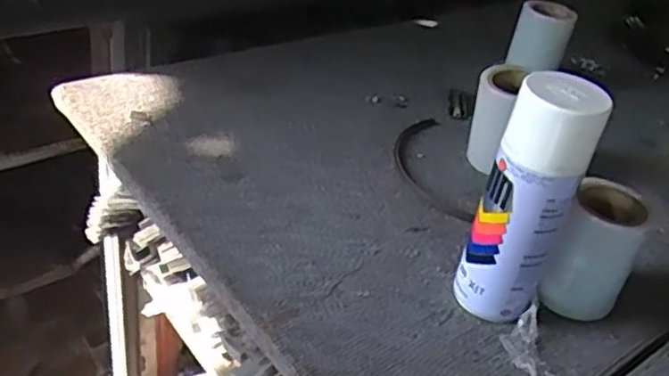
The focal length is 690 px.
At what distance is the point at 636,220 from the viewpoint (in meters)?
0.558

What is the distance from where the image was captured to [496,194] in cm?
52.3

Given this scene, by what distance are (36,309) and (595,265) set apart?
154.1cm

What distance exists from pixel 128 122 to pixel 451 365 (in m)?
0.428

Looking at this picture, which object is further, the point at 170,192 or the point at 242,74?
the point at 242,74

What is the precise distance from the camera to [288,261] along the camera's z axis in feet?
1.960

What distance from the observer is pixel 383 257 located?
622mm

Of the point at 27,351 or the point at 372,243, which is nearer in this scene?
the point at 372,243

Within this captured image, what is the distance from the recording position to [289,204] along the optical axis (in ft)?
2.189

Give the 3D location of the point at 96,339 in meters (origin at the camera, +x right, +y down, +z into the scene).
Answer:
(-0.646, 0.413, 1.863)

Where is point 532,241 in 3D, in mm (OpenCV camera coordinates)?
(150, 40, 519)

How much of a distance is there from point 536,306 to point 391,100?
1.254 ft

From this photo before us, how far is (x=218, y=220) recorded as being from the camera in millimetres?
631

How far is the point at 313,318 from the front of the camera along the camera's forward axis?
54.9 centimetres

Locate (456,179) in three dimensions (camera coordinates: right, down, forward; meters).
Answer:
(0.131, -0.009, 0.740)

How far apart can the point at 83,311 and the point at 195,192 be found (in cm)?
129.6

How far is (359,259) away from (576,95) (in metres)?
0.239

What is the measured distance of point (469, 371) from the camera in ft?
1.733

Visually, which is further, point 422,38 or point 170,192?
point 422,38

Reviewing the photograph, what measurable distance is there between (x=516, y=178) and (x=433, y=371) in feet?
0.522

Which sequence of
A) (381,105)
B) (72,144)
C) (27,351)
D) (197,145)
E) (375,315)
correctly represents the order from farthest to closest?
1. (27,351)
2. (72,144)
3. (381,105)
4. (197,145)
5. (375,315)

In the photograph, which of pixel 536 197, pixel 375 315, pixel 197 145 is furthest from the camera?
pixel 197 145

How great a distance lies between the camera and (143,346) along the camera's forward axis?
1.046 m
